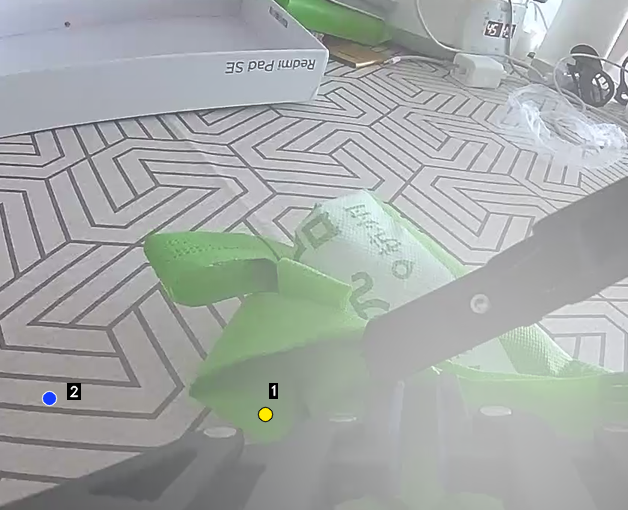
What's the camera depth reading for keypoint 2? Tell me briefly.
Around 16.9 cm.
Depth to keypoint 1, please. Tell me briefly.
Somewhere near 16.7 cm.
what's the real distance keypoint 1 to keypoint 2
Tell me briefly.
roughly 7.5 cm
